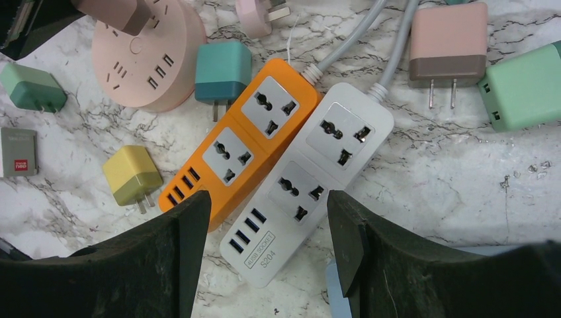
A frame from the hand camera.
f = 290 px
Q1. From the camera's view, is the claim 'the white power strip at (347, 127) is not right of the orange power strip at (232, 160)' mistaken?
A1. yes

Q2. If a horizontal line sweeps up the photo from its bottom edge, which would it touch first, the white power strip at (347, 127) or the pink USB plug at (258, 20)?
A2. the white power strip

Q3. From the camera's view, would pushing the orange power strip at (232, 160) on its right side make it slide toward the white power strip at (347, 127)?
A3. no

